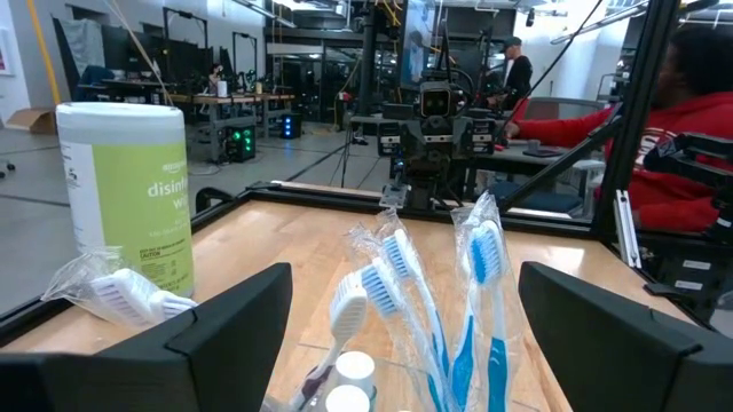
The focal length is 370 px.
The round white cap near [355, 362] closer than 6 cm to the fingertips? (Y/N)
N
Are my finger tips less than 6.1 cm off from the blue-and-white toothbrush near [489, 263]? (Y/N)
N
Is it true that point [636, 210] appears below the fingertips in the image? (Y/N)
N
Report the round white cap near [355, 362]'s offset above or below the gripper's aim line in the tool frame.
10.0 cm down
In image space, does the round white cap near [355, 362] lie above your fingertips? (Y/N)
N
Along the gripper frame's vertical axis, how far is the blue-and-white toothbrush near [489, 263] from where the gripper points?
2.9 cm down
